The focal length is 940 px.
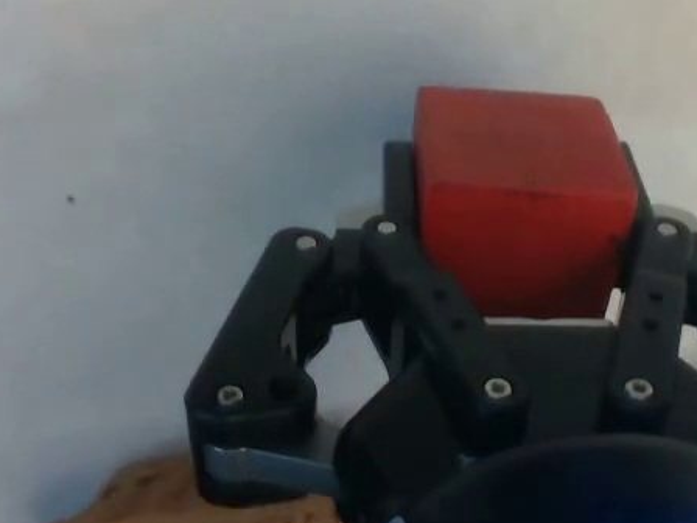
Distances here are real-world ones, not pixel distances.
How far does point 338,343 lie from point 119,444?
126 mm

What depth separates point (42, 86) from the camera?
339mm

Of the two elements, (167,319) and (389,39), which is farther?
(167,319)

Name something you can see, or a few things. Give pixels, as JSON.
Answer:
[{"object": "cube", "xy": [518, 200]}]

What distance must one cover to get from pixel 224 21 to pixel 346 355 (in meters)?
0.156

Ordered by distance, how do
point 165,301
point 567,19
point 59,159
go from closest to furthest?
1. point 567,19
2. point 59,159
3. point 165,301

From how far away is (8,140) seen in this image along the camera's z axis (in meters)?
0.353

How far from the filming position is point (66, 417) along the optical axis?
445 millimetres

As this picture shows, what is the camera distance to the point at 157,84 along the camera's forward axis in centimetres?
33.6

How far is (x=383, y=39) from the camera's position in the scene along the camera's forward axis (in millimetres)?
321

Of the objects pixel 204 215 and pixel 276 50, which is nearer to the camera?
pixel 276 50

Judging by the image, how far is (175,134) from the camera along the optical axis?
34.8 cm

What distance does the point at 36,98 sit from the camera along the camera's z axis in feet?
1.122

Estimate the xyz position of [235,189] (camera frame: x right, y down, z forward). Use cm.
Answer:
(-4.2, -2.7, 36.1)

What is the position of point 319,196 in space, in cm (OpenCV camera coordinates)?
(-1.1, -2.4, 36.1)

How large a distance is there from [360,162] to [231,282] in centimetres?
7.9

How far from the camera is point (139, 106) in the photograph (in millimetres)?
342
